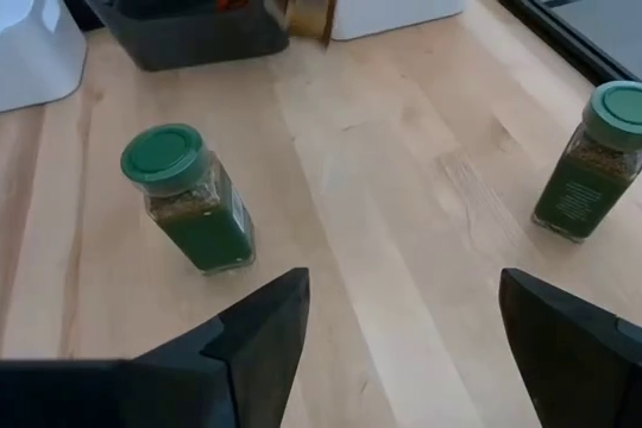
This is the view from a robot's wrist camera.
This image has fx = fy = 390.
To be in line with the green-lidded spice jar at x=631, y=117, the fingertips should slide 13.1cm right.
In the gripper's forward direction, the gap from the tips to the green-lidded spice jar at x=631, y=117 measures 11.5cm.
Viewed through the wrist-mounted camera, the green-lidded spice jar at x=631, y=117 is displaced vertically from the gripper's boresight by 3.4cm up.
